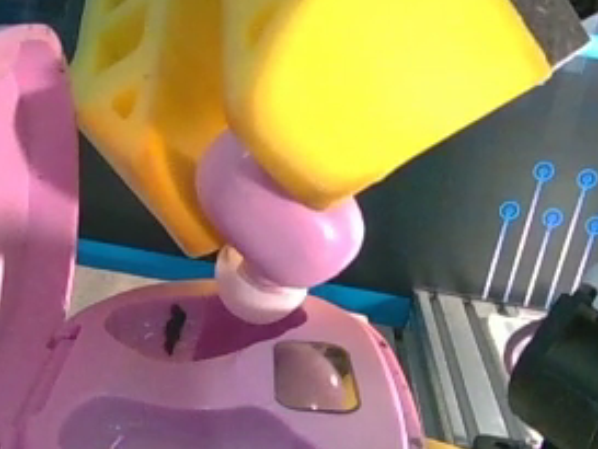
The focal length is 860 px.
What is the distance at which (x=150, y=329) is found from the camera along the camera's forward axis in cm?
9.9

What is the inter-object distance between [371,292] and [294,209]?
689 millimetres

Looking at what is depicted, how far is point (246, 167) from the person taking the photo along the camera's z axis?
9.1 cm

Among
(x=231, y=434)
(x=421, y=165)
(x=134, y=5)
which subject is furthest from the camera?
(x=421, y=165)

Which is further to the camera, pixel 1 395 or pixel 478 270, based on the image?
pixel 478 270

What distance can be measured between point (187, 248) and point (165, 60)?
0.077 ft

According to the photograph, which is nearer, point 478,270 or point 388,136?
point 388,136

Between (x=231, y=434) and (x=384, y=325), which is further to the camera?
(x=384, y=325)

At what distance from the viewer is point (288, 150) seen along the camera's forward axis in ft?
0.29

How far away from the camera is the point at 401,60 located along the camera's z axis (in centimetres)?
9.3

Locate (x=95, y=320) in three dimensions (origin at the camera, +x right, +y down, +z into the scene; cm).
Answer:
(-2.3, 1.1, 9.6)

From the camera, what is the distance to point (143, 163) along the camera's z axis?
0.10 m

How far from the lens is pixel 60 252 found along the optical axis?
10.5cm

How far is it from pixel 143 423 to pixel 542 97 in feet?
2.20

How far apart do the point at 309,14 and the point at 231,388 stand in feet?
0.13

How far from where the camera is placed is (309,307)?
10.4cm

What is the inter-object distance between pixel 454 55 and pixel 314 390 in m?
0.04

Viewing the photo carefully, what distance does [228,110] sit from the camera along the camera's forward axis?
3.48 inches

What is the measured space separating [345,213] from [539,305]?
0.72m

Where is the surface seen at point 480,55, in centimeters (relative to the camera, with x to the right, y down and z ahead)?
(2.0, -1.9, 9.8)

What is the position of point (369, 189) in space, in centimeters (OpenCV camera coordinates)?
(5.8, -3.0, 74.0)

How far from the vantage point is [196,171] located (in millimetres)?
99

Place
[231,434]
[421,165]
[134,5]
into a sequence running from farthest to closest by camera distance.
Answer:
[421,165]
[134,5]
[231,434]
